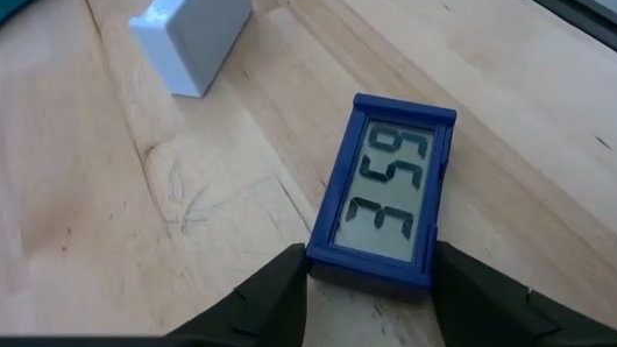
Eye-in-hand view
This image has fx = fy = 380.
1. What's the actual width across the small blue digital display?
3.2cm
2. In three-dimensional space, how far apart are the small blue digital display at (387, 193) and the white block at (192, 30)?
9.8cm
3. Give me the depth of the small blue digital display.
11.1cm
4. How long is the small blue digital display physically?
6.0cm
